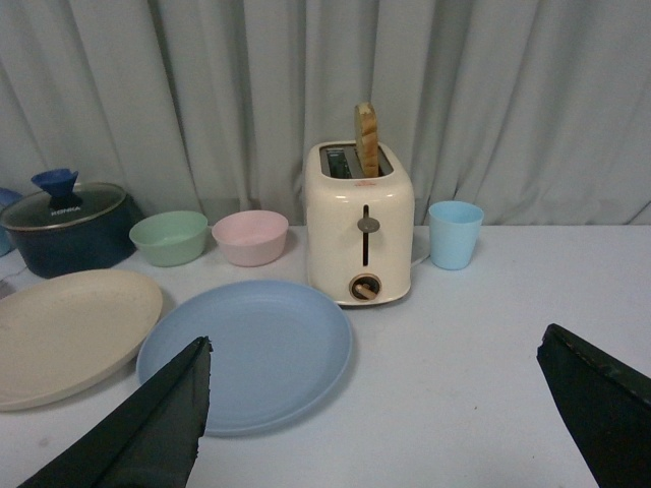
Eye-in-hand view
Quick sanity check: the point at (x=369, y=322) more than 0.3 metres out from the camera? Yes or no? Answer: yes
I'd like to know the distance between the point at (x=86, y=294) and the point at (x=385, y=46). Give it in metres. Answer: Best guess: 0.524 metres.
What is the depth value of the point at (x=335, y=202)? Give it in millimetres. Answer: Depth: 449 millimetres.
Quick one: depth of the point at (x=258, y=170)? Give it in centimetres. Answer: Its depth is about 64.3 centimetres.
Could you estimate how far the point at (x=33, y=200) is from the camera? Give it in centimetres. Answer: Close to 61.5 centimetres.
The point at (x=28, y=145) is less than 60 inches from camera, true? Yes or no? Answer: yes
